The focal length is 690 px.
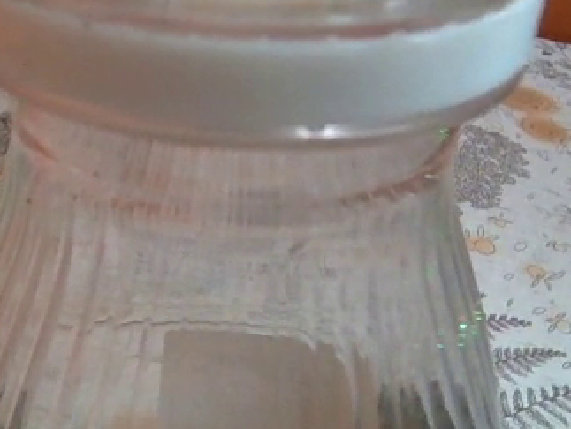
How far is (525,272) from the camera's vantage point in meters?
0.331

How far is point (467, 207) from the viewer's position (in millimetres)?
366

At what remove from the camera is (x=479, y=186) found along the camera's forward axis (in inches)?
15.18

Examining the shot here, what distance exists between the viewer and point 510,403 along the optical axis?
0.267m

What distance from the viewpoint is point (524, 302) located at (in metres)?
0.313

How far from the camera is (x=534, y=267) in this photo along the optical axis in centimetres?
33.6

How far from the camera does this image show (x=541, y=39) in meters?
0.574

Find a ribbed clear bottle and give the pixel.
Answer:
(211,341)

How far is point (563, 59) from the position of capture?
545 mm
